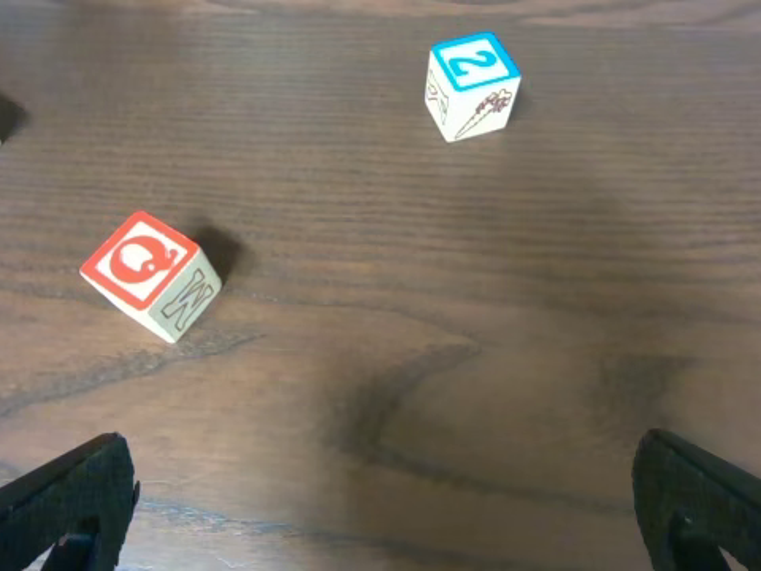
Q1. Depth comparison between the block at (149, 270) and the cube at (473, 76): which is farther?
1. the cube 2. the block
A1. 1

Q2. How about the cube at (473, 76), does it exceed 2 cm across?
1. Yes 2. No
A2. 1

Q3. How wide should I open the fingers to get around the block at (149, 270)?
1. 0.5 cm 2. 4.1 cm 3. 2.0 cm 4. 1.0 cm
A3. 2

